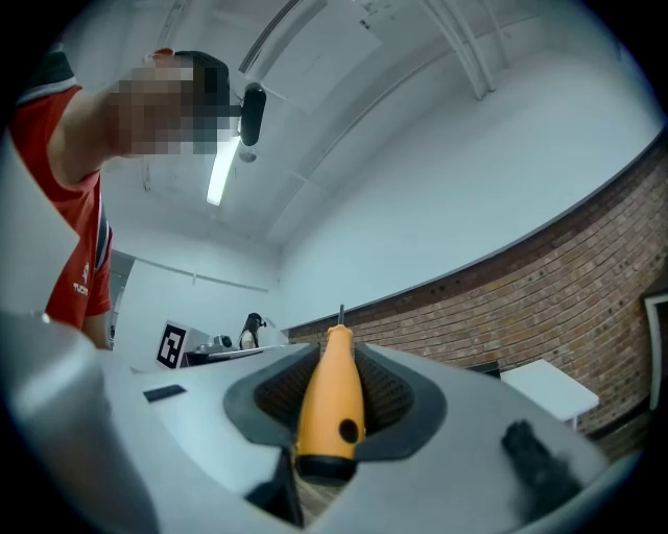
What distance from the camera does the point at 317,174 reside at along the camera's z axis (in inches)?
78.28

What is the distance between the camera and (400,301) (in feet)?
4.105

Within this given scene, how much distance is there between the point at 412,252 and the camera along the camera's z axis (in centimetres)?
113.1

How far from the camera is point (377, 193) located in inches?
61.61

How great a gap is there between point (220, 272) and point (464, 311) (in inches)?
123.39

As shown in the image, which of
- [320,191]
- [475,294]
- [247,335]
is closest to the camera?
[475,294]

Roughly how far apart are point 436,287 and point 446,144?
1.289m

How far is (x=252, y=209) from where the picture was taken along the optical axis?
241.2cm

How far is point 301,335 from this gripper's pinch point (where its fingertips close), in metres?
2.394

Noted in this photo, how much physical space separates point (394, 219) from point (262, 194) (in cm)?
202.2

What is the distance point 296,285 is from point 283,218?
1202 millimetres

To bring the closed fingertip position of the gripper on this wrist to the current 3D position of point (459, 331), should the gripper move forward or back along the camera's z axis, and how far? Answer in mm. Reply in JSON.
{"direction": "forward", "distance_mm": 747}

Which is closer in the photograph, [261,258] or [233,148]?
[233,148]

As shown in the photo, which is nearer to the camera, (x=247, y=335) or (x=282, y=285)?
(x=247, y=335)

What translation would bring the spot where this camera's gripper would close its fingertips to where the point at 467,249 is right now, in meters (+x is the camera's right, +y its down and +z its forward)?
(0.838, -0.164, 0.727)

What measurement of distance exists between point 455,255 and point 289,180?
7.346 ft

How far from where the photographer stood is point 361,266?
1.495 metres

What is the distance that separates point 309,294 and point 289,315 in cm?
59.7

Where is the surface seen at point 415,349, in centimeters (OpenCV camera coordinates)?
(60.0, 62.7, 104.0)

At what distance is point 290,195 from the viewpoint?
7.558 feet

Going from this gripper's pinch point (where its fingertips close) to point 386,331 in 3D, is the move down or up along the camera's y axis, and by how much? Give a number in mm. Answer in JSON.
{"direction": "down", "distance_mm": 500}

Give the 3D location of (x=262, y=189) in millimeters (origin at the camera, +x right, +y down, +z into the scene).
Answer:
(-1130, -1190, 2134)

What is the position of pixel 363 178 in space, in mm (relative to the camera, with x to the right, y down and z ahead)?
(338, -1102, 1799)

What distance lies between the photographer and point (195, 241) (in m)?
2.151

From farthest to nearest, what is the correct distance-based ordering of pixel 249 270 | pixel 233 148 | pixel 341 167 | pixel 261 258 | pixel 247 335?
pixel 261 258 > pixel 249 270 > pixel 341 167 > pixel 247 335 > pixel 233 148

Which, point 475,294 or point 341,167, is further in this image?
point 341,167

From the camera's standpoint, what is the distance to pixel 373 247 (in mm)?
1442
